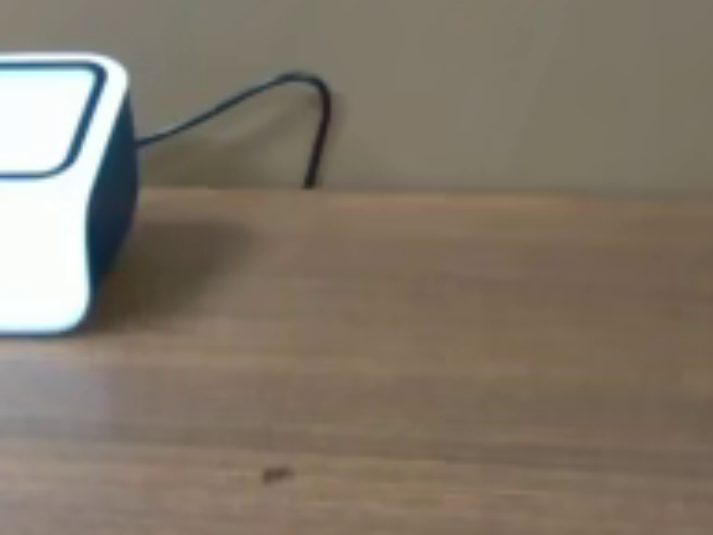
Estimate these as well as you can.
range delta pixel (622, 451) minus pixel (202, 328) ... -9.4 centimetres
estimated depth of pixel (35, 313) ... 51.7 centimetres
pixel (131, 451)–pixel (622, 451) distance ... 17.6 centimetres
